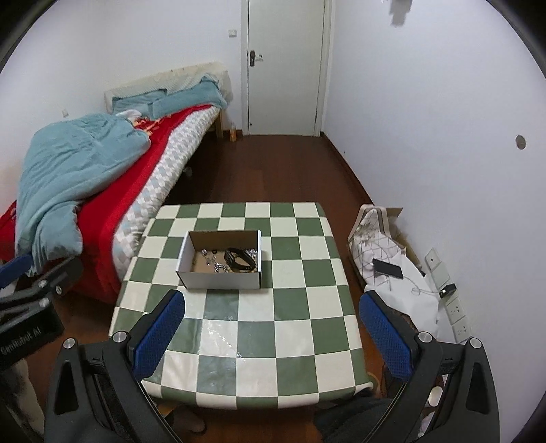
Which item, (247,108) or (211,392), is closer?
(211,392)

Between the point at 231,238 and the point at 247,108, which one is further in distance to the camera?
the point at 247,108

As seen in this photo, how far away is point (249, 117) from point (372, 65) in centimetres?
152.5

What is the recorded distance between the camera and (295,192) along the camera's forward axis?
1.510 meters

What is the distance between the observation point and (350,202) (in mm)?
1457

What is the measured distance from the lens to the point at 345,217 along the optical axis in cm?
133.6

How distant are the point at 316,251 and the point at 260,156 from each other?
5.187ft

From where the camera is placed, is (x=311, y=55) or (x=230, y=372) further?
(x=311, y=55)

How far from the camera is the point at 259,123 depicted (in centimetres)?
223.8

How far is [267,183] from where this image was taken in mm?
1579

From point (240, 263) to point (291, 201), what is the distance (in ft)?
3.244

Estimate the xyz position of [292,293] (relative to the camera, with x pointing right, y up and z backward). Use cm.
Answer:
(4.7, -14.0, -46.0)

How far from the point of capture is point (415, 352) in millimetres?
58

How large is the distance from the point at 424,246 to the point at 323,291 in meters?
0.695

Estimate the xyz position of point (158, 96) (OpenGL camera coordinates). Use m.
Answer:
(-1.222, 1.450, -1.678)

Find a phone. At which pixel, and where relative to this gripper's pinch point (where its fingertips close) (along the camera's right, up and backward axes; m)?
[387,269], offset (0.492, -0.123, -0.662)

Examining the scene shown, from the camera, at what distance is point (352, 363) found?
34.1cm

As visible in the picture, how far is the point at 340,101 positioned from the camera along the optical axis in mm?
1654
